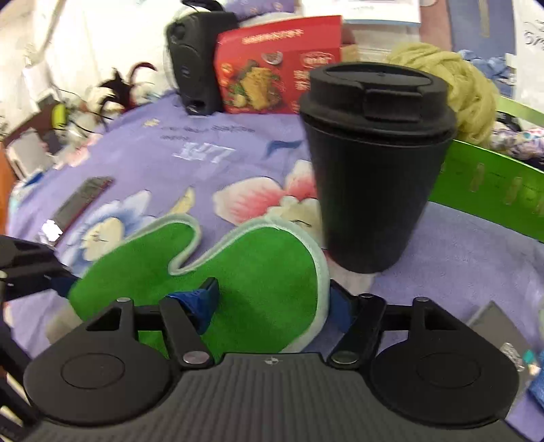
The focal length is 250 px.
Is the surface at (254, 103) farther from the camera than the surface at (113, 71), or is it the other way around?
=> The surface at (113, 71)
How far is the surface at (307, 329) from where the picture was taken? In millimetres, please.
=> Roughly 115 millimeters
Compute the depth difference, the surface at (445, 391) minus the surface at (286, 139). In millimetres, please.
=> Roughly -275 millimeters
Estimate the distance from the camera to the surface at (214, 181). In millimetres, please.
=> Roughly 273 millimeters
